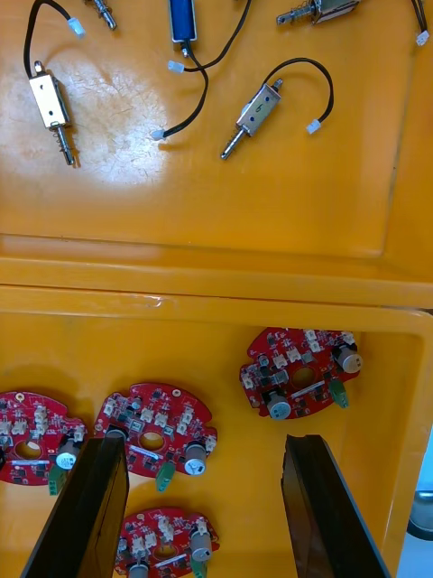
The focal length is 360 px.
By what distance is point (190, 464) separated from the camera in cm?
26.0

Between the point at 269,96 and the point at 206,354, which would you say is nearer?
the point at 269,96

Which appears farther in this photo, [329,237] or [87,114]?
[329,237]

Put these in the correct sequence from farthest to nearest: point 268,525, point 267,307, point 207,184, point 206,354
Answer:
point 268,525, point 206,354, point 207,184, point 267,307

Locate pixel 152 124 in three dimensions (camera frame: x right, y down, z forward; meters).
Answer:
(-0.037, -0.104, 0.236)

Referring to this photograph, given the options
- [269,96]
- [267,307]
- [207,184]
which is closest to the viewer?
[267,307]

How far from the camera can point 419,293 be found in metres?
0.203

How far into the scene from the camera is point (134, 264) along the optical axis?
0.195 meters

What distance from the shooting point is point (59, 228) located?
246 millimetres

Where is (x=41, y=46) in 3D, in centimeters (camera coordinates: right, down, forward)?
(-10.6, -14.8, 22.2)

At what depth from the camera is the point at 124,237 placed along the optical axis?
0.249m

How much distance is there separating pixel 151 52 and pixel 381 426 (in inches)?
11.68

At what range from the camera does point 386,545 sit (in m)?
0.238

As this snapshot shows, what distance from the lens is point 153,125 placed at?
0.236 meters

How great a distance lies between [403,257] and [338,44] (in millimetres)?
149

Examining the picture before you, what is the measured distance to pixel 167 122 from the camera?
0.236 meters

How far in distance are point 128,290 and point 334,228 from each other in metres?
0.157

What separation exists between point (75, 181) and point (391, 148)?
0.223 m

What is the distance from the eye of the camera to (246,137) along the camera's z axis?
242 millimetres

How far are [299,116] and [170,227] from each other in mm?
116

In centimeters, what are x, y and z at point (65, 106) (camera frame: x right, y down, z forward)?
(-9.3, -11.4, 23.0)

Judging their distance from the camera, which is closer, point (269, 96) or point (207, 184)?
point (269, 96)

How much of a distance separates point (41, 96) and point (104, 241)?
97mm
